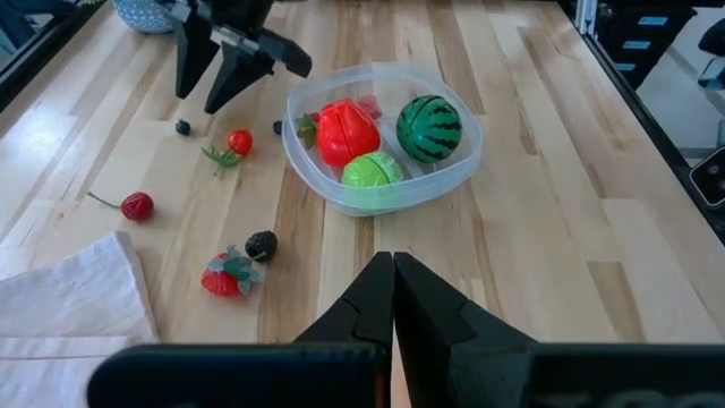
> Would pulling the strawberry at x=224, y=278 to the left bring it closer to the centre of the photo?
no
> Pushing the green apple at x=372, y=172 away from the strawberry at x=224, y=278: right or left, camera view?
right
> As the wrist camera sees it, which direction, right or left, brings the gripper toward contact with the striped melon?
right
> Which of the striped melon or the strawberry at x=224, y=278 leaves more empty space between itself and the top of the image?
the strawberry
